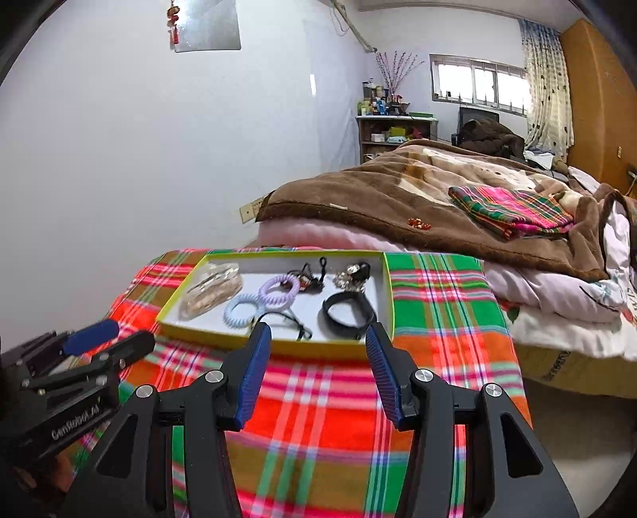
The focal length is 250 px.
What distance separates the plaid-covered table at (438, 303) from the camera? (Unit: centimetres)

27.4 centimetres.

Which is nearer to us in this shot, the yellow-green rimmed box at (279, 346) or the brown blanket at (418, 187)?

The yellow-green rimmed box.

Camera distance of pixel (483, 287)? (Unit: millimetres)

281 millimetres.

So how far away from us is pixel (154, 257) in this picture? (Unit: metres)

0.880 metres.

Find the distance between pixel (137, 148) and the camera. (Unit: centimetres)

68.0 centimetres.

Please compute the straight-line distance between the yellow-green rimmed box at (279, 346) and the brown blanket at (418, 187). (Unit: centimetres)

63.0 centimetres.

